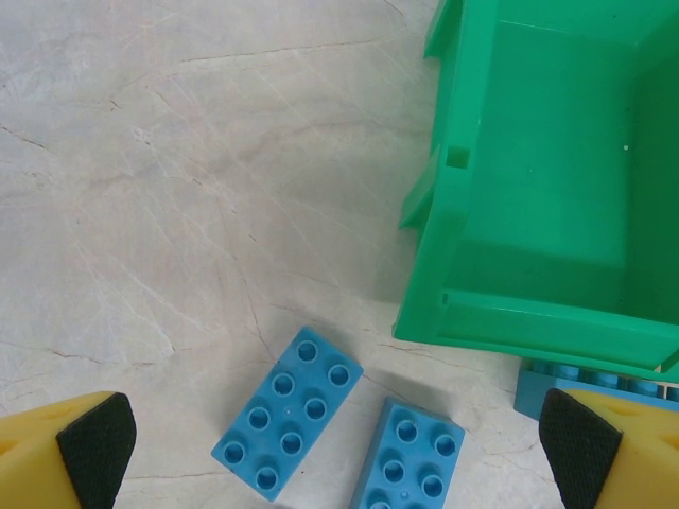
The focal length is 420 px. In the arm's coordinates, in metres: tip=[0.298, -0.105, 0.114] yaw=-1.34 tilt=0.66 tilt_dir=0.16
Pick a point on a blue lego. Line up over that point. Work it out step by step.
Blue lego: at (295, 402)
Going straight down, the gripper lands at: (325, 380)
Error right in the image ≈ -0.012 m
Error up in the image ≈ -0.008 m
Image right, in the arm's axes = (cos(yaw), sin(yaw)) = (cos(-1.34), sin(-1.34)) = (0.229, -0.973)
Image up, in the arm's axes = (-sin(yaw), cos(yaw)) = (0.973, 0.229)
Move = error right × image right + error up × image up = -0.012 × (0.229, -0.973) + (-0.008) × (0.973, 0.229) = (-0.011, 0.010) m
New position = tip + move = (0.298, -0.105) + (-0.011, 0.010) = (0.287, -0.095) m
Distance to move = √((-0.011)² + 0.010²) = 0.015 m
Lined up before moving (within 0.02 m)? 0.015 < 0.02, so yes
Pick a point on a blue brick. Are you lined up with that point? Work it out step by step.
Blue brick: at (538, 375)
Going straight down, the gripper lands at: (325, 380)
Error right in the image ≈ 0.088 m
Error up in the image ≈ 0.000 m
Image right, in the arm's axes = (cos(yaw), sin(yaw)) = (cos(-1.34), sin(-1.34)) = (0.229, -0.973)
Image up, in the arm's axes = (-sin(yaw), cos(yaw)) = (0.973, 0.229)
Move = error right × image right + error up × image up = 0.088 × (0.229, -0.973) + 0.000 × (0.973, 0.229) = (0.020, -0.086) m
New position = tip + move = (0.298, -0.105) + (0.020, -0.086) = (0.318, -0.191) m
Distance to move = √(0.020² + (-0.086)²) = 0.088 m
Lined up (within 0.02 m)? 0.088 ≥ 0.02, so no
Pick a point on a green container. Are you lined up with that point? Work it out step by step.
Green container: at (541, 207)
Going straight down, the gripper lands at: (325, 380)
Error right in the image ≈ 0.106 m
Error up in the image ≈ 0.078 m
Image right, in the arm's axes = (cos(yaw), sin(yaw)) = (cos(-1.34), sin(-1.34)) = (0.229, -0.973)
Image up, in the arm's axes = (-sin(yaw), cos(yaw)) = (0.973, 0.229)
Move = error right × image right + error up × image up = 0.106 × (0.229, -0.973) + 0.078 × (0.973, 0.229) = (0.100, -0.085) m
New position = tip + move = (0.298, -0.105) + (0.100, -0.085) = (0.398, -0.190) m
Distance to move = √(0.100² + (-0.085)²) = 0.131 m
Lined up (within 0.02 m)? 0.131 ≥ 0.02, so no
